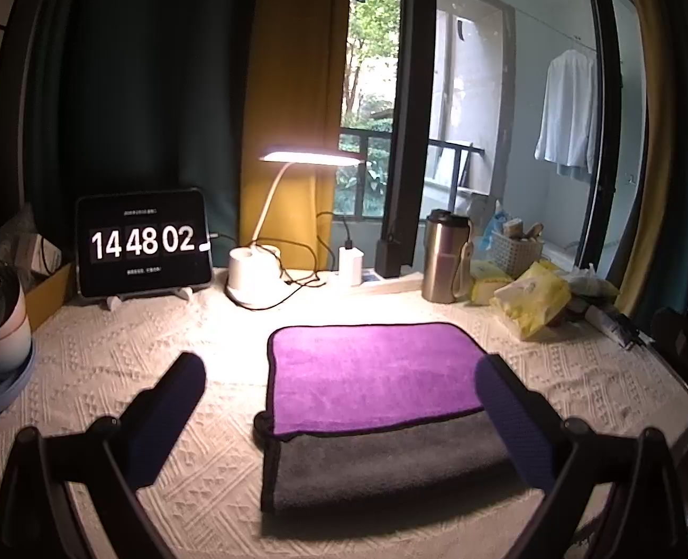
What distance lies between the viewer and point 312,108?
19.69 inches

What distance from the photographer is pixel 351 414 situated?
0.321 m

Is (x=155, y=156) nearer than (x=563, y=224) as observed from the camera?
Yes

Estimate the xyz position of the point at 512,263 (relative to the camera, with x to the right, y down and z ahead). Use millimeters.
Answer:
(362, -31, 631)

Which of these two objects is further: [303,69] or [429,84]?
[429,84]

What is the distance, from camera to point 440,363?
414mm

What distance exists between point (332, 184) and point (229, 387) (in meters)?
0.397

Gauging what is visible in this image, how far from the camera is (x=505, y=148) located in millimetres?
2134

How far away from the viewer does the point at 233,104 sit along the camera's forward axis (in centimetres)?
48.3

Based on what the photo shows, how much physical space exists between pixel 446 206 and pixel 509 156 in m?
0.670

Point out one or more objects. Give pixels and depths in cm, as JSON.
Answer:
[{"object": "steel tumbler", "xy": [446, 257], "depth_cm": 55.8}, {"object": "tablet clock", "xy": [144, 244], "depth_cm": 48.5}, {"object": "basket", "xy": [514, 246], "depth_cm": 61.8}, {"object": "folded towel", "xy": [377, 373], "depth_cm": 38.9}, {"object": "white textured tablecloth", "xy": [128, 373], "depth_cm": 31.6}, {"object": "lit desk lamp", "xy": [255, 273], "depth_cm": 54.5}]

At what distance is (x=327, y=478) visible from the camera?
0.231m

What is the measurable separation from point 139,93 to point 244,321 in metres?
0.450

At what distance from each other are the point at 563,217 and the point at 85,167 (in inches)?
108.77

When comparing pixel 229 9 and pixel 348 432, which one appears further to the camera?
pixel 229 9

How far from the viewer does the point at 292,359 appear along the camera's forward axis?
400 millimetres

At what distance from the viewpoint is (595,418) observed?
0.292m

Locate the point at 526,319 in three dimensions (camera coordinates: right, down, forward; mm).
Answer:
(300, 69, 472)
